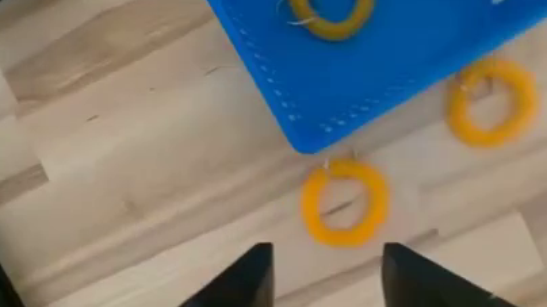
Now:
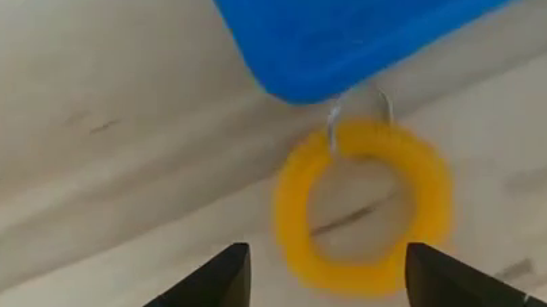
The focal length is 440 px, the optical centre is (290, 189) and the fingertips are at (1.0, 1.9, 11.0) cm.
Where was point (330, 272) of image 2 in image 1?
[330, 235]
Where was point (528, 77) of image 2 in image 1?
[424, 135]
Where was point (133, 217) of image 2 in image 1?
[234, 209]
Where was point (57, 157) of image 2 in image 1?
[199, 181]
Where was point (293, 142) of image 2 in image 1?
[310, 171]
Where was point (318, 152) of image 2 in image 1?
[322, 175]
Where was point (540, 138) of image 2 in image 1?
[434, 164]
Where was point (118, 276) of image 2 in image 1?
[228, 239]
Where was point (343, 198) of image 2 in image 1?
[336, 197]
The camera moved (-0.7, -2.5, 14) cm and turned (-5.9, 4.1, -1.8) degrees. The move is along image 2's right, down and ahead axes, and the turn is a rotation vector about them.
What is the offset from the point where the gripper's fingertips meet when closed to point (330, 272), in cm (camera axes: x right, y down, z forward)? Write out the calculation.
Same point in image 1: (330, 235)
Lens distortion: small
Without the rotation = (330, 235) rotated by (5.9, -4.1, 1.8) degrees = (298, 190)
Parallax in y = 190 - 272 = -82 px
Pixels from centre = 190 - 189 = 1 px
Depth = (focal length * move down - pixels from centre * move ahead) / parallax = (440 * (-2.5) - 1 * 14) / (-82) = (-1100 - 14) / (-82) = -1114 / (-82) = 13.6 cm
Right of the camera = (x - centre x) * depth / focal length = (330 - 290) * 13.6 / 440 = 1.2 cm
Down from the camera = (y - centre y) * depth / focal length = (272 - 189) * 13.6 / 440 = 2.6 cm
From the fingertips = (right, down, depth) - fingertips = (1.2, 2.6, 13.6) - (1.0, 1.9, 11.0) = (0.2, 0.7, 2.6) cm
Between the fingers? no
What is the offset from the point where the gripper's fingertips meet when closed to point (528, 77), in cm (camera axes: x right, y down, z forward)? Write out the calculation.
Same point in image 1: (424, 135)
Lens distortion: small
Without the rotation = (424, 135) rotated by (5.9, -4.1, 1.8) degrees = (395, 94)
Parallax in x = 395 - 528 = -133 px
Pixels from centre = 395 - 290 = 105 px
Depth = (focal length * move right - pixels from centre * move ahead) / parallax = (440 * (-0.7) - 105 * 14) / (-133) = (-308 - 1470) / (-133) = -1778 / (-133) = 13.4 cm
Right of the camera = (x - centre x) * depth / focal length = (528 - 290) * 13.4 / 440 = 7.2 cm
Down from the camera = (y - centre y) * depth / focal length = (77 - 189) * 13.4 / 440 = -3.4 cm
From the fingertips = (right, down, depth) - fingertips = (7.2, -3.4, 13.4) - (1.0, 1.9, 11.0) = (6.2, -5.3, 2.4) cm
Between the fingers? no
